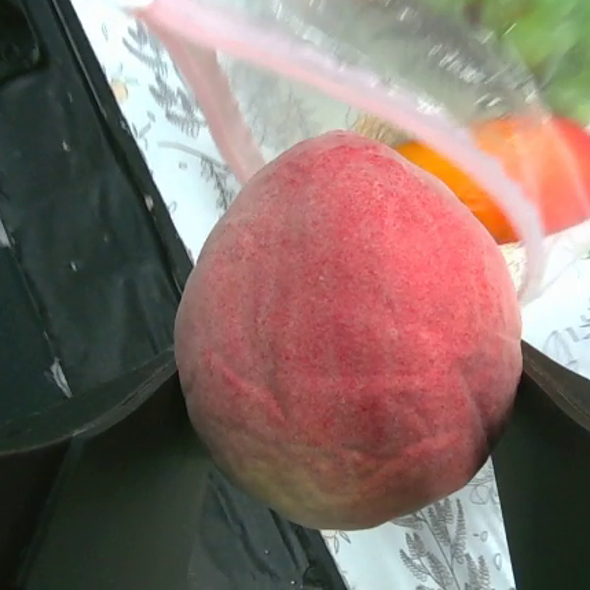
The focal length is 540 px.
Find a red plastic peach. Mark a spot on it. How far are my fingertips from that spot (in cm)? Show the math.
Where the fingertips would meet: at (353, 335), depth ≈ 14.9 cm
Red plastic peach: at (344, 303), depth ≈ 8.8 cm
Forward = object depth - fingertip depth = 8.8 - 14.9 = -6.1 cm
Right of the fingertips ≈ -0.1 cm
Down from the fingertips ≈ -1.3 cm
Distance = √(forward² + right² + down²) = √((-6.1)² + (-0.1)² + (-1.3)²) = 6.2 cm
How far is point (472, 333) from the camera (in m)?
0.093
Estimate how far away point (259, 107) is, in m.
0.260
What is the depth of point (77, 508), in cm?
6.6
